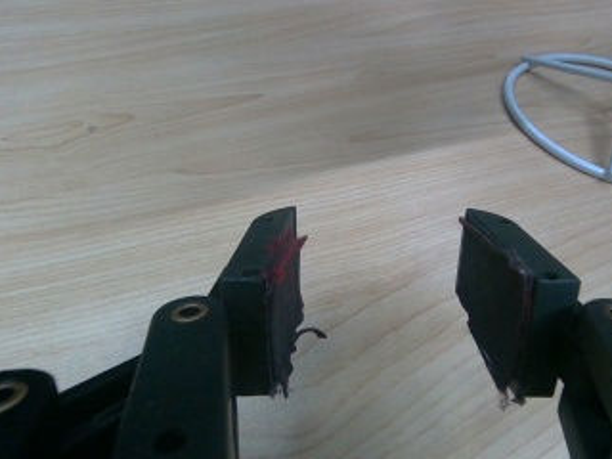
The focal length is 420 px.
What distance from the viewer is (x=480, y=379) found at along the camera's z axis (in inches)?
5.72

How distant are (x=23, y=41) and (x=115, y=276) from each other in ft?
0.66

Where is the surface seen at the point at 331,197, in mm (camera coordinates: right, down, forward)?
(13, -15, 200)

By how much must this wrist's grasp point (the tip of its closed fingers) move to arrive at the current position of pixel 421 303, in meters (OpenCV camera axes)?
(0.027, 0.022, 0.053)

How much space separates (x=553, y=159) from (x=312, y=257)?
0.15m

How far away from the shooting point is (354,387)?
5.67 inches

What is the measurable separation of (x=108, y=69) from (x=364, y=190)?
0.18m

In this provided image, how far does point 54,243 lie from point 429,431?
164 mm

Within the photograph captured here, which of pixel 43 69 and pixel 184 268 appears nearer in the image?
pixel 184 268

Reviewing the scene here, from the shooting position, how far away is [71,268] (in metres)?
0.17

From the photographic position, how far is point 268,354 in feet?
0.26

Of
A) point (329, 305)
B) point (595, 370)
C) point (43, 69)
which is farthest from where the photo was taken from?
point (43, 69)

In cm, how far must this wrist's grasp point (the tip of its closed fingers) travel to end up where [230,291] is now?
4.9

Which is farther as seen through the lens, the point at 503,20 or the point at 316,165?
the point at 503,20

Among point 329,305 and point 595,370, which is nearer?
point 595,370

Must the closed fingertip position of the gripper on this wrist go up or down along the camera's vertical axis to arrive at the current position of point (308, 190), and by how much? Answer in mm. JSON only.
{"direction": "up", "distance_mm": 27}

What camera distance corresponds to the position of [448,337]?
0.511 ft

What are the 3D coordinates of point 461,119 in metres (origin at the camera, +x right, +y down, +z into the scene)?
(0.094, -0.066, 0.243)

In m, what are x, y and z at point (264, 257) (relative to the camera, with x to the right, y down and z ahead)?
(-0.008, 0.006, 0.084)

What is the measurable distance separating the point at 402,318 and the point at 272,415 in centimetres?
6.0

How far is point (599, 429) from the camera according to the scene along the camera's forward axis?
2.38 inches

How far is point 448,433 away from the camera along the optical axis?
5.29 inches

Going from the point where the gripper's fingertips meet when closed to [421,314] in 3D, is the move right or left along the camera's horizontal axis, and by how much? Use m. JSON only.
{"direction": "right", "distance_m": 0.026}

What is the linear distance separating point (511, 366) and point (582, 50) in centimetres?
33.2

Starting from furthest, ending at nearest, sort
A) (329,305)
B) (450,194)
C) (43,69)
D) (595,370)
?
(43,69)
(450,194)
(329,305)
(595,370)

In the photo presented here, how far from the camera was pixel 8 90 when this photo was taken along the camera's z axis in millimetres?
245

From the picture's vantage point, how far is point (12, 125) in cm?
22.6
